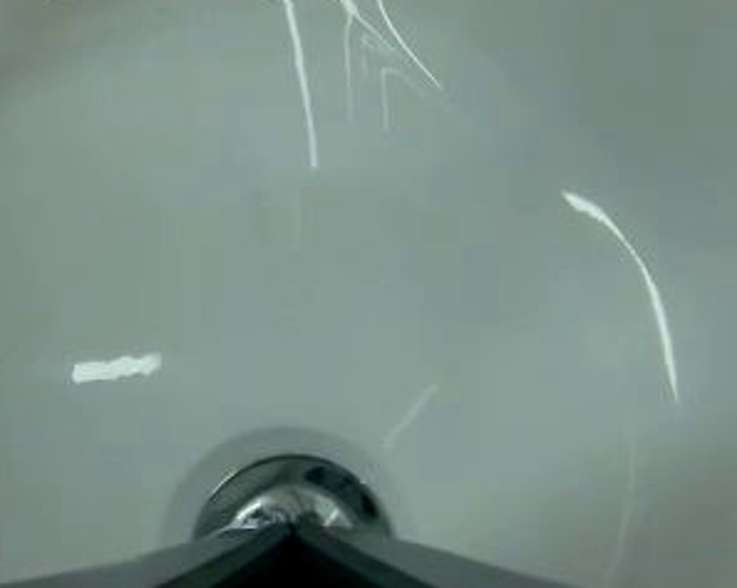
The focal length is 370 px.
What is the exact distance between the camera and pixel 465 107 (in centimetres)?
30.4

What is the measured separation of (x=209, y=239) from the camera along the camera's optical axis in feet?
0.849

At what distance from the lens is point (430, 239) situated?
27.8 centimetres

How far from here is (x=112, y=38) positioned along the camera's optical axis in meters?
0.270

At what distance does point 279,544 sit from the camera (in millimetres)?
87

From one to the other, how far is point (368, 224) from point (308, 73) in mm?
144

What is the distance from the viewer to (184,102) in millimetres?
275

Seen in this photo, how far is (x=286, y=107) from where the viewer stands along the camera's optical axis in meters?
0.283

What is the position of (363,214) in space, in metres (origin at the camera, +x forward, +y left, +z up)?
(0.277, 0.003, 0.058)

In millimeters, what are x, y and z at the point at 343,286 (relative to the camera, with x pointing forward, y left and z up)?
(264, 17, 5)

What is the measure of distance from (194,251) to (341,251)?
107 mm

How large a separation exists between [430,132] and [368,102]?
55 mm

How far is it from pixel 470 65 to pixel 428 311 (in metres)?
0.221

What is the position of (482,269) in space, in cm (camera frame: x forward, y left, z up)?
(27.8, -8.4, 1.9)

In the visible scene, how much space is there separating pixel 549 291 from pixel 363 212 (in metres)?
0.152

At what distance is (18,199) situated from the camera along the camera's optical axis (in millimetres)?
226

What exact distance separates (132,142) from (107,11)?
0.167m

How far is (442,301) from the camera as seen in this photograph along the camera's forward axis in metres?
0.270
